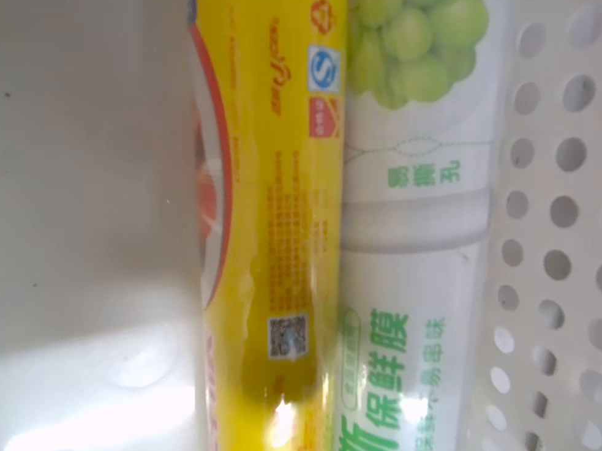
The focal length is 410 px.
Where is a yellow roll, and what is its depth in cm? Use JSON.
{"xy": [272, 214], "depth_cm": 9.8}
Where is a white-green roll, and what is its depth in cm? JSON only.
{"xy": [410, 200], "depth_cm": 11.1}
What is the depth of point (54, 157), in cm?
11.1
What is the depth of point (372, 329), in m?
0.121
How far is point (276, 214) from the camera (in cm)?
9.8
